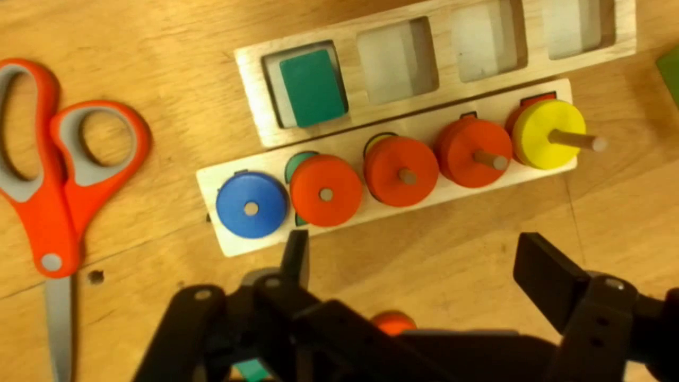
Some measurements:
(1) What is the distance between the camera and the green block seen at (313, 87)?
Solution: 18.4 centimeters
(2) Pixel (27, 332) is how far from the camera?
Solution: 24.0 centimeters
(3) what's the real distance the blue disc seen at (251, 226) to the green block seen at (313, 87)
Solution: 8.2 centimeters
